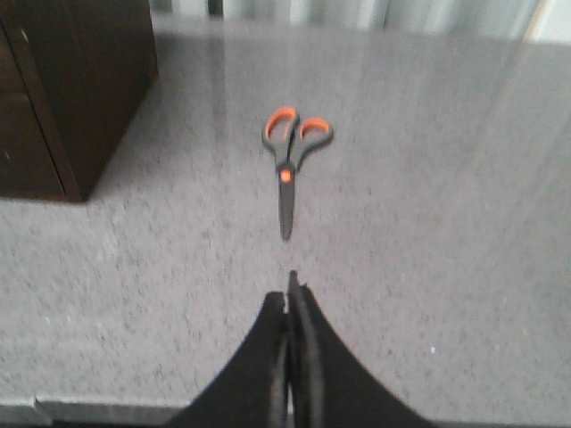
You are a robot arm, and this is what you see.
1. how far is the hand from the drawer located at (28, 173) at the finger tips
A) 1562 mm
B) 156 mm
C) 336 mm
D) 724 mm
C) 336 mm
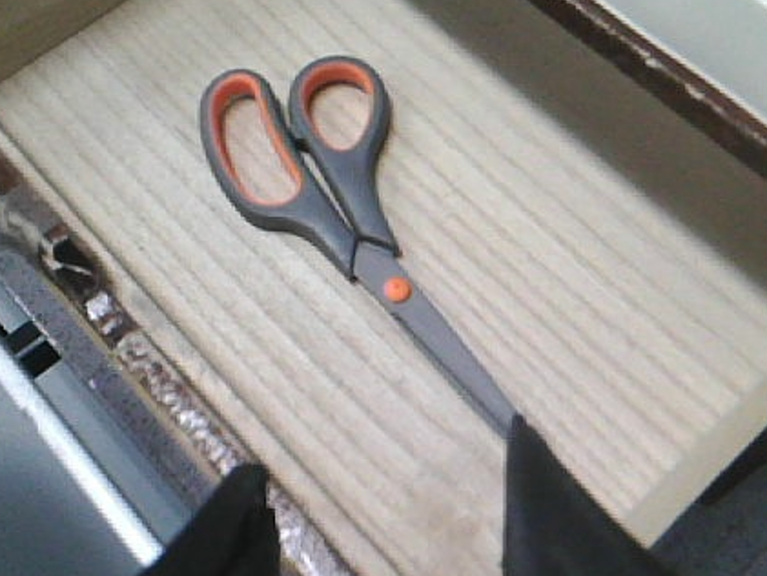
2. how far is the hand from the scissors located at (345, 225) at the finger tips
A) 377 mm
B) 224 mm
B) 224 mm
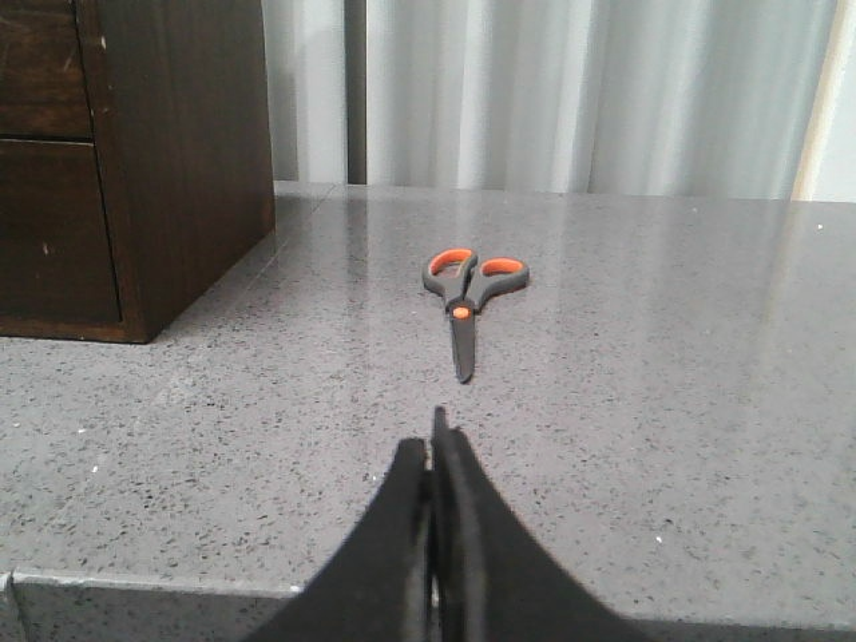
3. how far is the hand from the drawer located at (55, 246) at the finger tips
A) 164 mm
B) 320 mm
B) 320 mm
